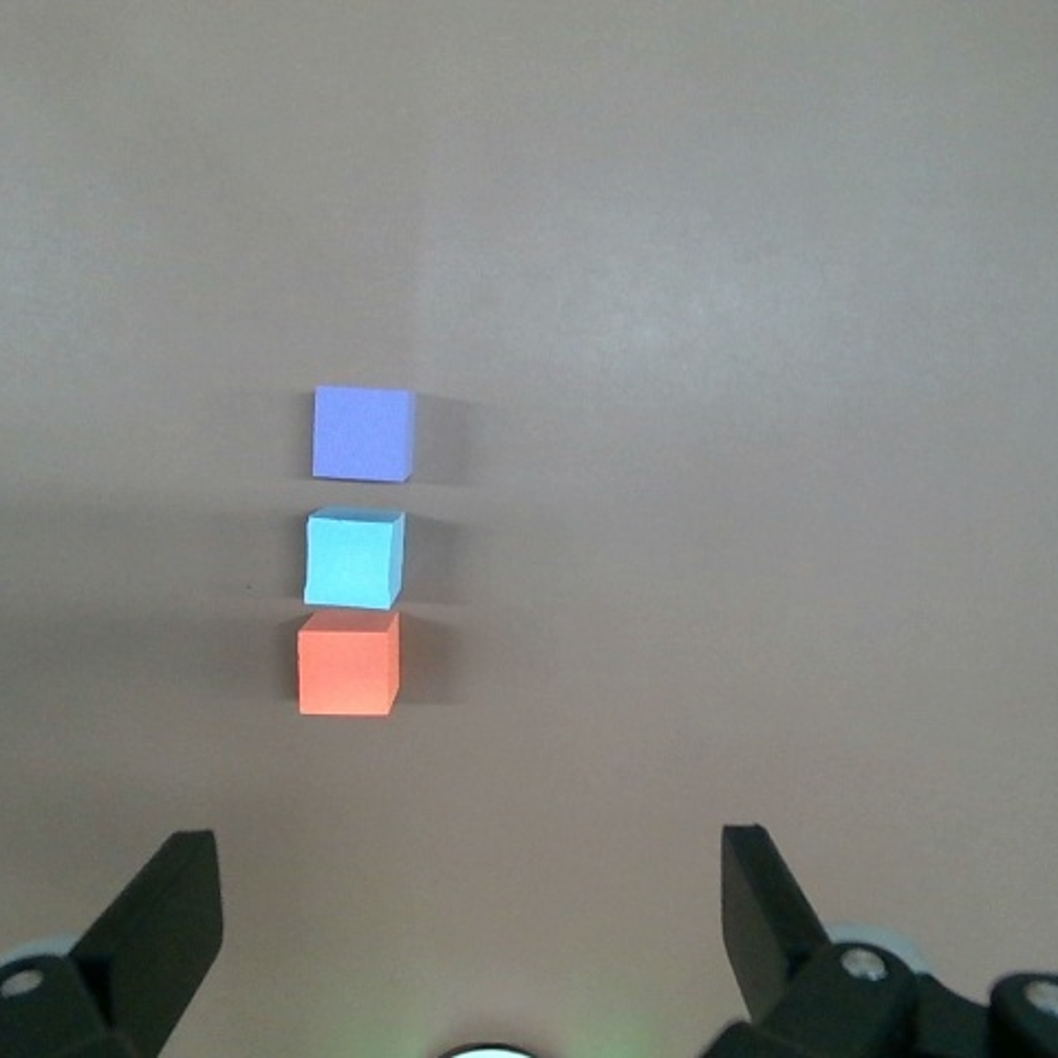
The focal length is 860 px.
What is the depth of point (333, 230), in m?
0.593
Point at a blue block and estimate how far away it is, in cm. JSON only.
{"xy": [353, 545], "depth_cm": 58.1}
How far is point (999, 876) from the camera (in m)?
0.685
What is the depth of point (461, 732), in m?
0.659
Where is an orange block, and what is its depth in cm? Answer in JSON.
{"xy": [349, 649], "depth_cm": 58.9}
